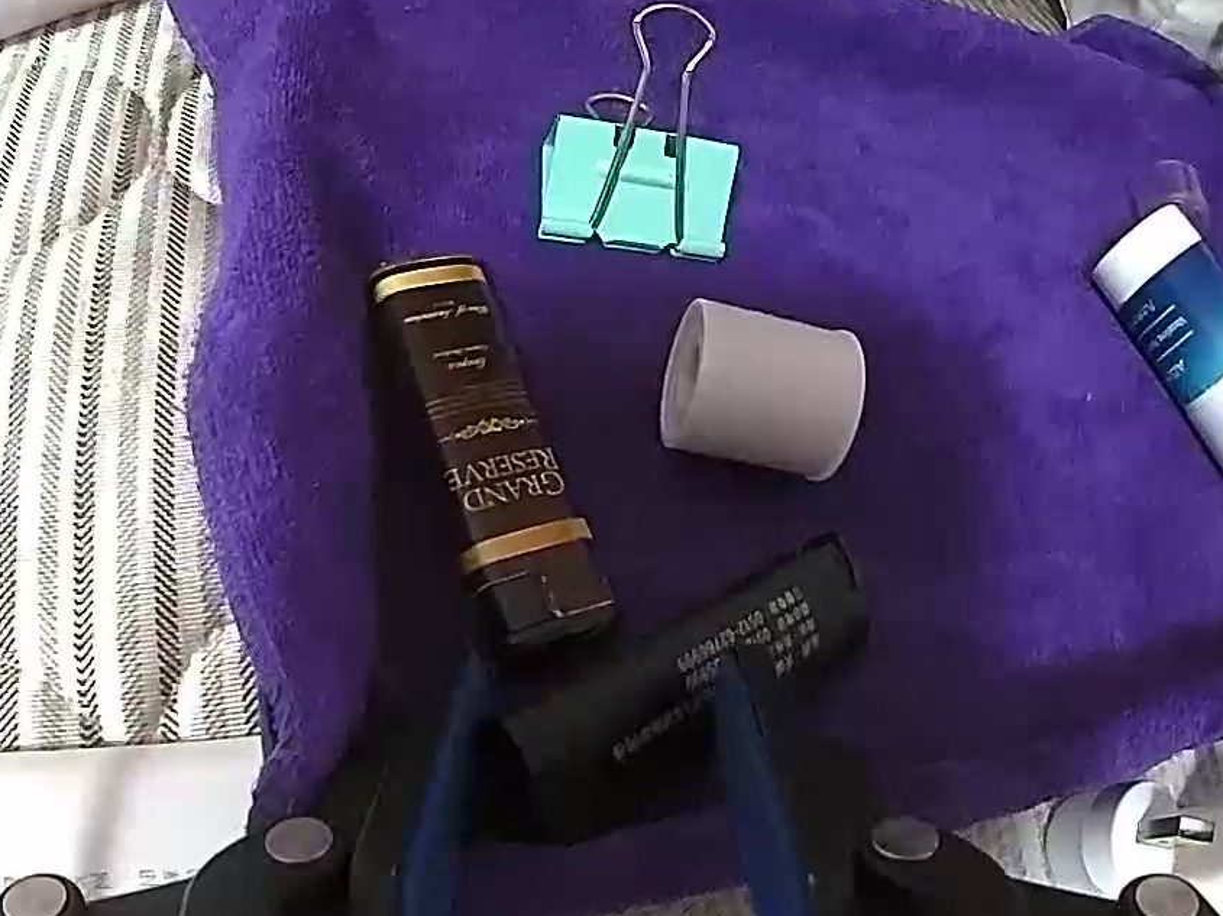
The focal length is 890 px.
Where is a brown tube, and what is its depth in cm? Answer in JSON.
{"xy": [526, 560], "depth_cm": 14.4}
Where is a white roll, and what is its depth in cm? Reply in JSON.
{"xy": [759, 389], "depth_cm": 15.3}
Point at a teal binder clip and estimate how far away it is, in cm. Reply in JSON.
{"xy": [630, 187], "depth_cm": 18.6}
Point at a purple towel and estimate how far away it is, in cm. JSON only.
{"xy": [1073, 599], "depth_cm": 18.0}
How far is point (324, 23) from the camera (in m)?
0.17
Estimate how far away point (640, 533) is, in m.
0.16
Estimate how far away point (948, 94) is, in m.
0.24
